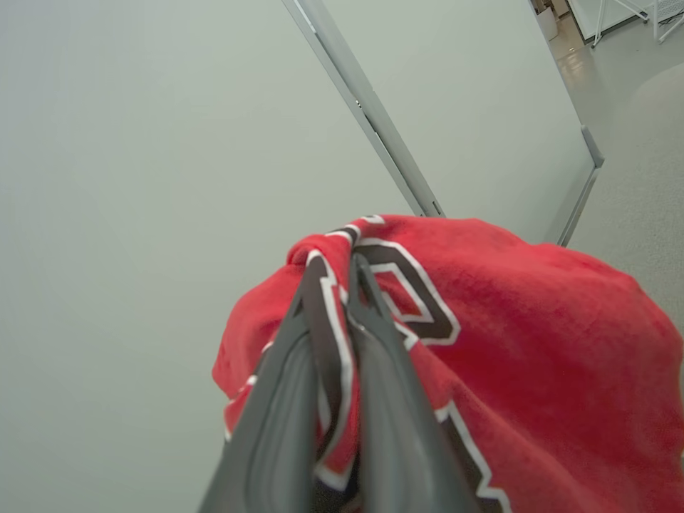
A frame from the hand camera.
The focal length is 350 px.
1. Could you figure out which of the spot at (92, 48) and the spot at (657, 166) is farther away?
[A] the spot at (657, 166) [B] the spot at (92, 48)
A
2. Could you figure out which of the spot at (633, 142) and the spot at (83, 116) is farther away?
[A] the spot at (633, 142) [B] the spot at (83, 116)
A
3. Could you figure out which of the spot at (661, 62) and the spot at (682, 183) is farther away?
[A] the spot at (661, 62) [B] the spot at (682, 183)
A
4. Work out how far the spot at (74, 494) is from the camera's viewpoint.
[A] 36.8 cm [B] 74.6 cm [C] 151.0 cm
A
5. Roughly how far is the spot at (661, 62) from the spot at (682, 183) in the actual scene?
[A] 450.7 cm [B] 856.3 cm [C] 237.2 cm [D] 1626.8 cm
C
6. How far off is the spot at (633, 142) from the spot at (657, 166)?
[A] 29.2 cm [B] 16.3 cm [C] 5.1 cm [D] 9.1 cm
B
